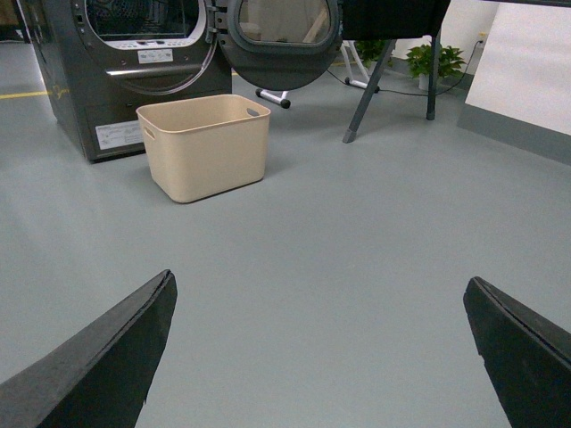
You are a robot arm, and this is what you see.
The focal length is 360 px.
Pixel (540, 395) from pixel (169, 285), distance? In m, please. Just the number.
0.090

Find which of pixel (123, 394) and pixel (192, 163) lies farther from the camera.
pixel (192, 163)

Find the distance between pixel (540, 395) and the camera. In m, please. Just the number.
0.075

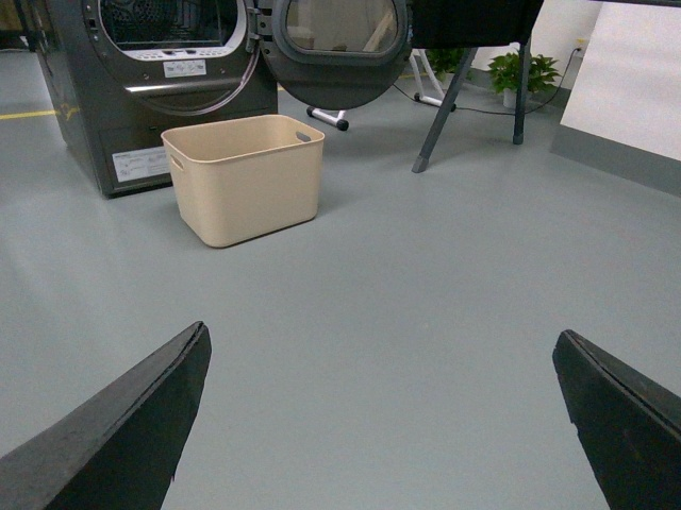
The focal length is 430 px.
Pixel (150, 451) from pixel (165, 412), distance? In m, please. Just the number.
0.007

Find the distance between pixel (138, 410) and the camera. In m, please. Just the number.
0.071

